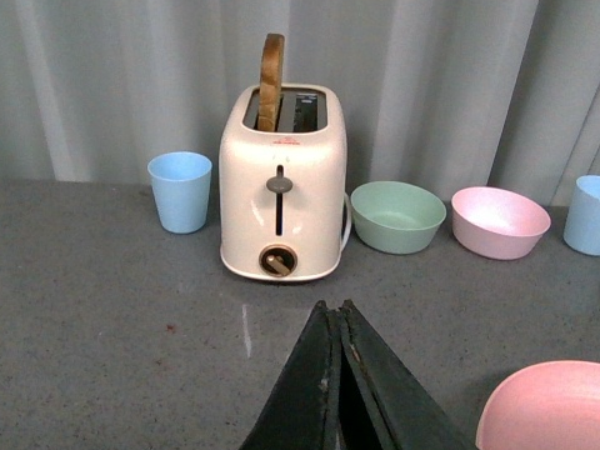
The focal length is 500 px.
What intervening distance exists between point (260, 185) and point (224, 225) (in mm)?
80

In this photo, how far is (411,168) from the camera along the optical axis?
2.484 feet

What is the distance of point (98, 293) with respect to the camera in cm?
53.5

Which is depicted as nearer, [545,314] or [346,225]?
[545,314]

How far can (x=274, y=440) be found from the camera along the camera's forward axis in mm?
64

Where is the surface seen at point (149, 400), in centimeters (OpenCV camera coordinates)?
(-12.8, 14.9, 42.1)

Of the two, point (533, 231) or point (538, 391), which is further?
point (533, 231)

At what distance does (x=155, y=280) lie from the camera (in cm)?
56.0

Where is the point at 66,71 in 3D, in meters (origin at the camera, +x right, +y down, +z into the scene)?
(-0.314, -0.206, 0.654)

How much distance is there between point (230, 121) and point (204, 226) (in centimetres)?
18.5

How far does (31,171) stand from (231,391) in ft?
1.770

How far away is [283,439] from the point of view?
6.4 centimetres

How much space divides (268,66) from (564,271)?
1.411 feet

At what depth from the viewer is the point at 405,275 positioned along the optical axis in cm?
59.4

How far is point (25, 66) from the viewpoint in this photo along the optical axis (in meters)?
0.664

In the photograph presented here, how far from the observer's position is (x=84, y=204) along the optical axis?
0.698 metres

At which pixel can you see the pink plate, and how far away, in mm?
(583, 431), 414 mm
